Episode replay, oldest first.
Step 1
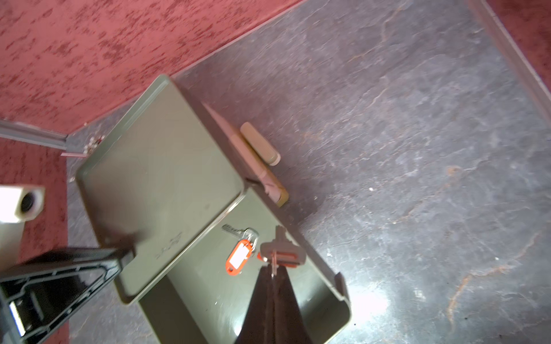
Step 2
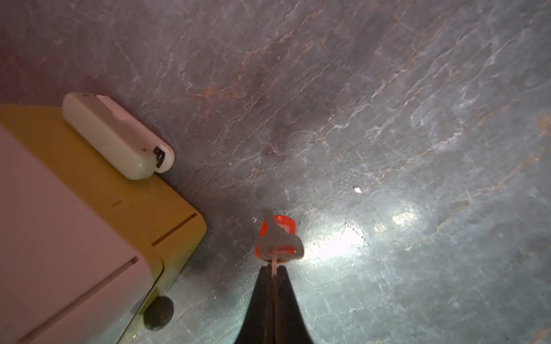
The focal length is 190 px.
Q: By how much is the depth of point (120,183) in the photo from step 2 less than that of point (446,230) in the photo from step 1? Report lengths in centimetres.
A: 14.3 cm.
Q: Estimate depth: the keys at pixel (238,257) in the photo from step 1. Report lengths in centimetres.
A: 25.8 cm.
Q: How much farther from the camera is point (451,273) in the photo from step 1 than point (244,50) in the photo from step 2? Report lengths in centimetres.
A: 14.0 cm.
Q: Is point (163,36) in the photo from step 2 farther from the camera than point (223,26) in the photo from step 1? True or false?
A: False.
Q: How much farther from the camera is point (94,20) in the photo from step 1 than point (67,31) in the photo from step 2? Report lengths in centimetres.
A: 19.6 cm.
